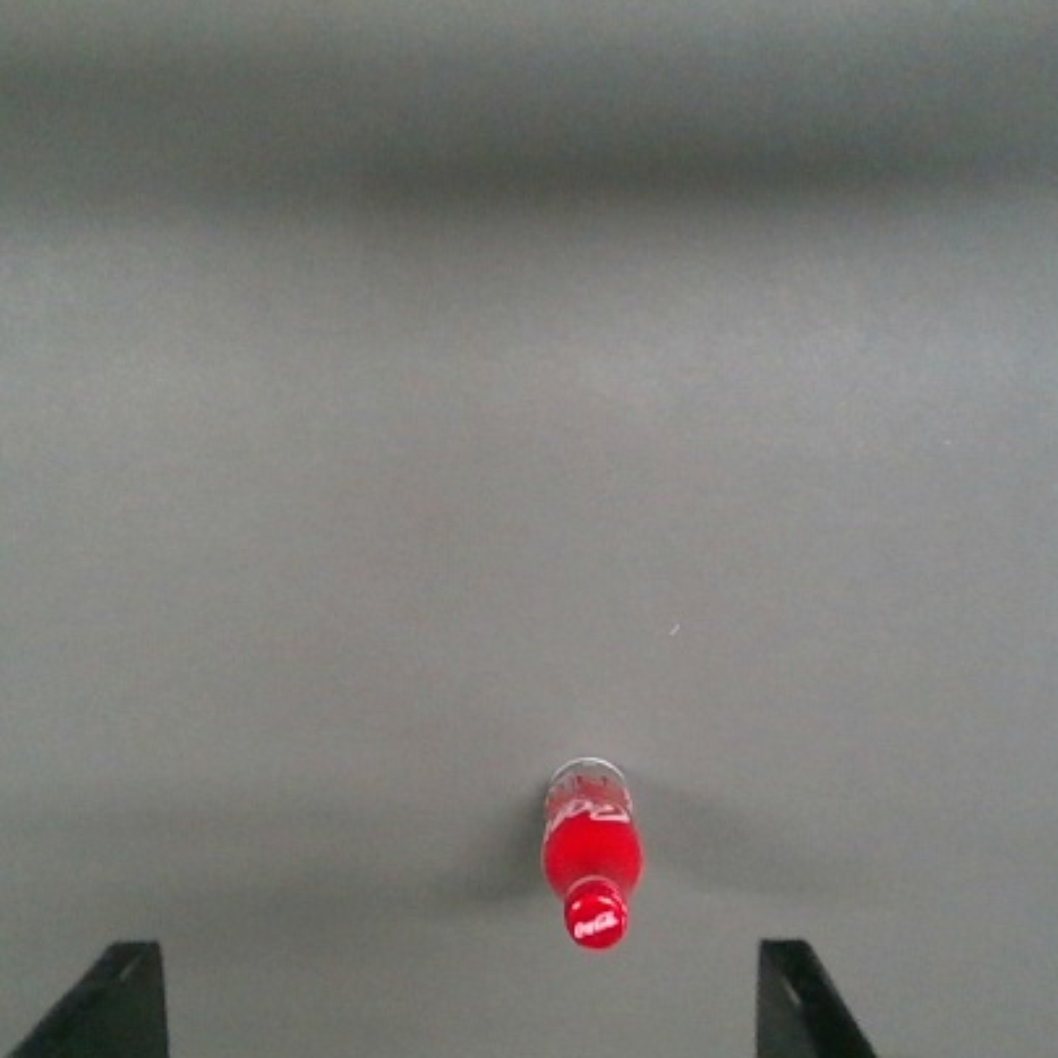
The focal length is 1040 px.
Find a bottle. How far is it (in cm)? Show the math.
Position in the image: (591, 845)
Opposite edges: (544, 854), (641, 854)
Apparent size = 641 - 544 = 97 px
Actual size ≈ 5.2 cm
Distance = focal length × actual size / apparent size = 1040 × 5.2 / 97 = 55.8 cm
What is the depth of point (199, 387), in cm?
60.8
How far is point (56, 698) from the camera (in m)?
0.639
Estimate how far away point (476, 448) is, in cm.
61.1
